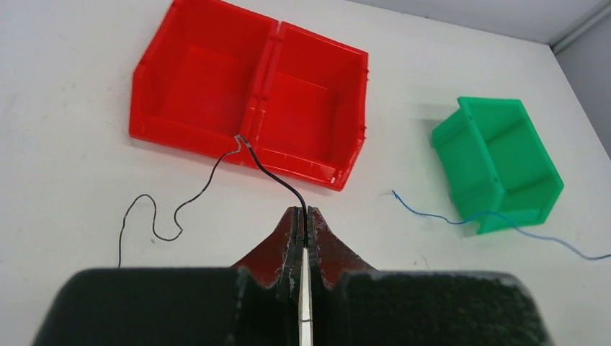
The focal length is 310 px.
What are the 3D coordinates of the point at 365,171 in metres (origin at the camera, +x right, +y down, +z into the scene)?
(0.075, -0.007, 0.421)

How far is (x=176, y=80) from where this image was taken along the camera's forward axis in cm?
38.8

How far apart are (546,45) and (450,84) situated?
0.371m

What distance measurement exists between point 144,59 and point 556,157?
2.177 ft

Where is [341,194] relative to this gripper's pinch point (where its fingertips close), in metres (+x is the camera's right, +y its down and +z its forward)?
(0.042, 0.004, 0.247)

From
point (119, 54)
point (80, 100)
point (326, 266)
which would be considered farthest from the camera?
point (119, 54)

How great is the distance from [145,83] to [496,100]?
44.8 cm

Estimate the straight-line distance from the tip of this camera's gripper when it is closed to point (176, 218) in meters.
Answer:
0.225

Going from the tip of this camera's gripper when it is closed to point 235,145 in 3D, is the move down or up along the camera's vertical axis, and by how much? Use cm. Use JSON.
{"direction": "up", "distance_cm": 5.1}

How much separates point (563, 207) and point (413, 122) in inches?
11.53

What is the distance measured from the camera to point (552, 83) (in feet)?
2.159

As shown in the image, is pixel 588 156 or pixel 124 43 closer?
pixel 124 43

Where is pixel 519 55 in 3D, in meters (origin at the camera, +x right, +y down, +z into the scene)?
(0.453, -0.261, 0.666)

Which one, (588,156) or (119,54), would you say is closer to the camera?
(119,54)

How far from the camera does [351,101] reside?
38.9cm

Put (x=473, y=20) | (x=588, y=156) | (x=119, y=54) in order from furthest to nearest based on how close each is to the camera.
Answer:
(x=473, y=20)
(x=588, y=156)
(x=119, y=54)

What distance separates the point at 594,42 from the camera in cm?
67.0

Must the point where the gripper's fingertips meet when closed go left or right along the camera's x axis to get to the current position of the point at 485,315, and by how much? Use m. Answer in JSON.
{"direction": "right", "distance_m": 0.019}

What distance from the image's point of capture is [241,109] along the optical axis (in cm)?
39.7

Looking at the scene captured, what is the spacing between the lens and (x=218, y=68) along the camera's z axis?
41.3 centimetres

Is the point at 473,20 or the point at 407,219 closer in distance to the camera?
the point at 407,219

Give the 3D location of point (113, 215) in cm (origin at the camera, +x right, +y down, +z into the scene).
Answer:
(-19.5, 3.9, 30.9)

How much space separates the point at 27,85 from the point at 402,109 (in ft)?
1.569

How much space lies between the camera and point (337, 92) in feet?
1.472

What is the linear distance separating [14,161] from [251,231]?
9.48 inches

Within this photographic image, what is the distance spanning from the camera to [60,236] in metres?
0.288

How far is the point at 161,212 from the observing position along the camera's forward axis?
1.061 ft
